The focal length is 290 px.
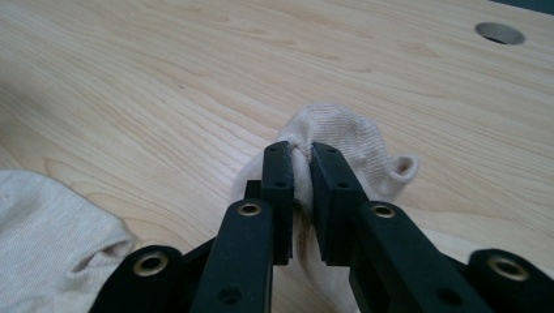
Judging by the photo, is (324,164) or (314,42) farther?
(314,42)

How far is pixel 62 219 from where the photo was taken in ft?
0.51

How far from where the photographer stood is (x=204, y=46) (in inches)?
11.04

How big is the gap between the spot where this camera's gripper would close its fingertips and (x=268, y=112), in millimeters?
115

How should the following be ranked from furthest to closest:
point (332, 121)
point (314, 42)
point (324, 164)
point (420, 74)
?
point (314, 42), point (420, 74), point (332, 121), point (324, 164)

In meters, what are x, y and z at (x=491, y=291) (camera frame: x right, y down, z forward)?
(0.039, 0.025, 0.052)

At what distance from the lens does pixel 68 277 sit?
0.407 feet

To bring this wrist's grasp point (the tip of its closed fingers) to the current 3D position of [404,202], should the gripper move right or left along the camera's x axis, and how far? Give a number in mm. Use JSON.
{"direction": "right", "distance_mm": 68}

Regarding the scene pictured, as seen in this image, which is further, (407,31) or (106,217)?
(407,31)

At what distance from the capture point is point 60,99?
22.7 cm

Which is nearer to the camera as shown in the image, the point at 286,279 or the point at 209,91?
the point at 286,279

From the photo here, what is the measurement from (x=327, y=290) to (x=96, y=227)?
4.95 inches

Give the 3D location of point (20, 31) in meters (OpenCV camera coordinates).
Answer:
(-0.266, -0.129, 0.294)

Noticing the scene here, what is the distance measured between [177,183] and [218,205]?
0.105 feet

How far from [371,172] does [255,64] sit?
0.548 feet

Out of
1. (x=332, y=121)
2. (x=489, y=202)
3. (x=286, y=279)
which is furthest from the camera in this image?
(x=489, y=202)

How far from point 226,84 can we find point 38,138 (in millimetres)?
142

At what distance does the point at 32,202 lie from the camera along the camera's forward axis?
16.0cm

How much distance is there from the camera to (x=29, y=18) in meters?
0.31

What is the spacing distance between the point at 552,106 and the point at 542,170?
8.1 cm

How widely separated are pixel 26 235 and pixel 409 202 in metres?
0.21

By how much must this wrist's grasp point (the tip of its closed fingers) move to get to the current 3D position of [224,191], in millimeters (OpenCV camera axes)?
(-41, 15, 61)

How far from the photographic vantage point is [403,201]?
6.74 inches

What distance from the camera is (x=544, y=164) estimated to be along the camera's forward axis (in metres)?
0.19

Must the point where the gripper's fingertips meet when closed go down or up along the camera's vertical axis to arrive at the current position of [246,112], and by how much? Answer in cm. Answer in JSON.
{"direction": "up", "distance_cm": 4.0}

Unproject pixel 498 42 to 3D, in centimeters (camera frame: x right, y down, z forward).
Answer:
(23.7, -12.2, 30.1)

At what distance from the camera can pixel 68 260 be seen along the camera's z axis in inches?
5.56
